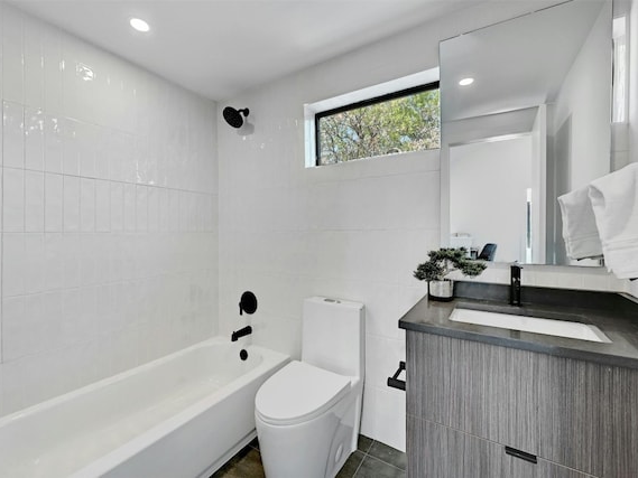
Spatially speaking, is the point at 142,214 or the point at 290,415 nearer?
the point at 290,415

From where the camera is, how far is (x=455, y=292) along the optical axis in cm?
162

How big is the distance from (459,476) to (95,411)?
1925 millimetres

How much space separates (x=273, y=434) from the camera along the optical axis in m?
1.39

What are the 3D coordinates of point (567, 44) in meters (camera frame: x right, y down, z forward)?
(1.12, -0.88, 1.43)

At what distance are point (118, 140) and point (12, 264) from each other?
3.02 feet

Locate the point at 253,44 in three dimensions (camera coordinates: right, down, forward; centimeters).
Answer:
(-40, -119, 188)

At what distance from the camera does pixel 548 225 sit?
1.45 meters

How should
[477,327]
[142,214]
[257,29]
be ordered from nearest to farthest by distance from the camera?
[477,327] < [257,29] < [142,214]

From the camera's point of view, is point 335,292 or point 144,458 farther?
point 335,292

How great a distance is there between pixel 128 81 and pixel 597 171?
2.64 meters

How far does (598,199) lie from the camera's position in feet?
3.53

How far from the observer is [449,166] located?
1681 millimetres

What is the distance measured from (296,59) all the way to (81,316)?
2.09 m

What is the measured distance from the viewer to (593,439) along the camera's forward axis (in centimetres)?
89

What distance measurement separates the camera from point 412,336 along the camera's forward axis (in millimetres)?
1155

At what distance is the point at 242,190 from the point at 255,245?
1.54ft

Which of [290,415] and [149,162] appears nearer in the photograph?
[290,415]

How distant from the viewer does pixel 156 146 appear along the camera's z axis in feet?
7.16

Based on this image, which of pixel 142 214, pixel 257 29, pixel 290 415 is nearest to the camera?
pixel 290 415

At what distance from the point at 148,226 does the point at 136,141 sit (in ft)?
1.91

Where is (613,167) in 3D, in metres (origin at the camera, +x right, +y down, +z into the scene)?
(1.22, -0.30, 1.33)

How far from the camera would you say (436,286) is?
153 cm
